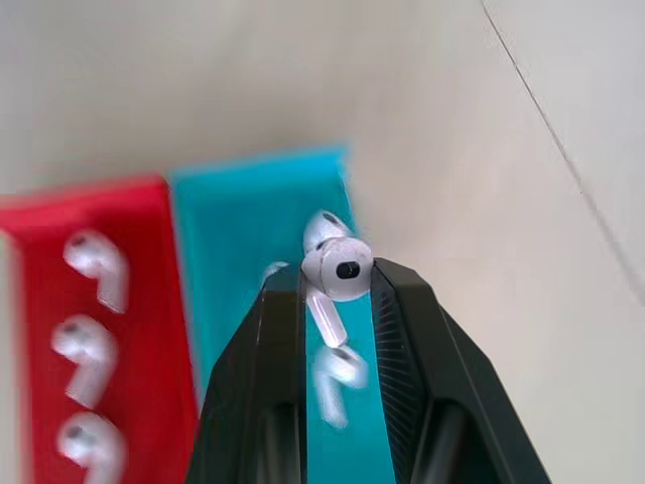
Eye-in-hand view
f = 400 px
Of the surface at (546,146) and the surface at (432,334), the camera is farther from the surface at (546,146).
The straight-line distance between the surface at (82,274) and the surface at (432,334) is 186 mm.
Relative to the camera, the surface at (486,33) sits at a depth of 250 mm.
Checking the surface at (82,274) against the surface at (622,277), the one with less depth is the surface at (82,274).
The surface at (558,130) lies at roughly 242 mm from the camera.
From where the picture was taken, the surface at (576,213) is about 233 mm away.
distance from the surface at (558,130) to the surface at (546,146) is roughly 15 mm
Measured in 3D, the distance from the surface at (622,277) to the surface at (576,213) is 45 mm.
